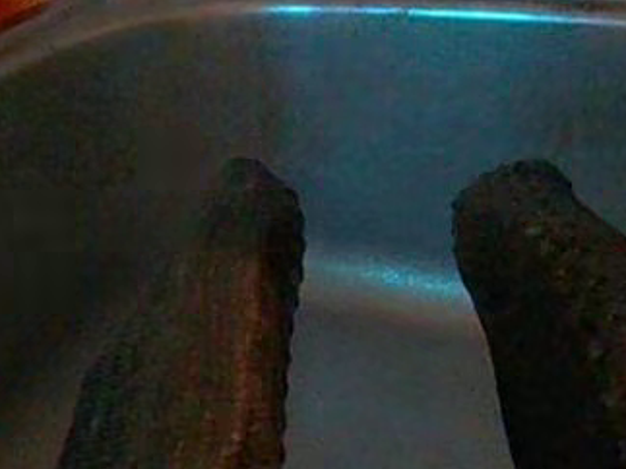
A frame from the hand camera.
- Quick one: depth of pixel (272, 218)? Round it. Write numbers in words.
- Four inches
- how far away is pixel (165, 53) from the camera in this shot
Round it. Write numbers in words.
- Fifteen inches
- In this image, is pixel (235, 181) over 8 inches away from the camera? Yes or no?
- No
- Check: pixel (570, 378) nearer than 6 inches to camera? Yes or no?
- Yes
